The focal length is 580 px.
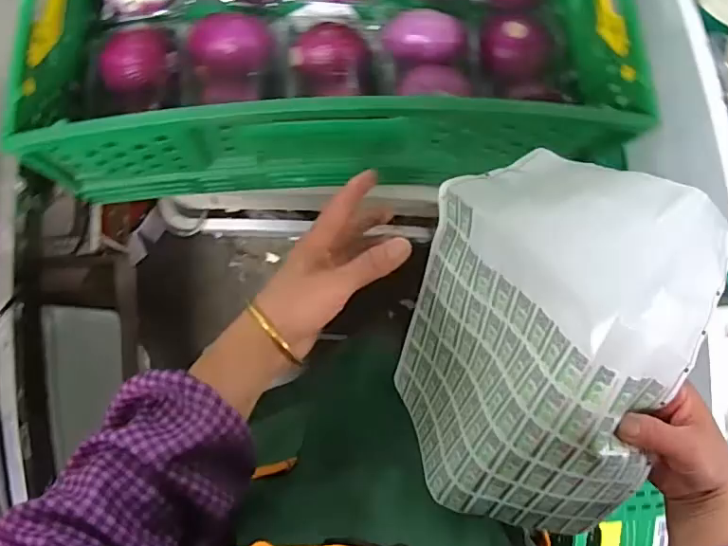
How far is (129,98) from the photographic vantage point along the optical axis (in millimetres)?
579

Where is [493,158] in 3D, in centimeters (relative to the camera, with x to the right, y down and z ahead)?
(12.8, -11.8, 56.8)

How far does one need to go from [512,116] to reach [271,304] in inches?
11.61

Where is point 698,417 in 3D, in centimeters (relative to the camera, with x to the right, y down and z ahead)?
(22.0, 8.9, 32.7)

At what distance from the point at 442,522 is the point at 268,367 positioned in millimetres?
163

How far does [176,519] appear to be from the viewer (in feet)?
1.105

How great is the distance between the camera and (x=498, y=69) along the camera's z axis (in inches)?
24.85

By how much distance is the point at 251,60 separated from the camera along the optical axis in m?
0.589

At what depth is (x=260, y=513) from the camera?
0.384 m

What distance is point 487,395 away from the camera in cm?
38.1

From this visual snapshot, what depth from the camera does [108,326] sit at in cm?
80.2

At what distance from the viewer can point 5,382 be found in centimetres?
49.1

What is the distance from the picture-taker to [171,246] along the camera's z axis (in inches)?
52.35

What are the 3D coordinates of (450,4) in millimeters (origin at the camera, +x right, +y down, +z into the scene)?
(99, -333, 656)

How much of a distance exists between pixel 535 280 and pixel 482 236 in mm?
55
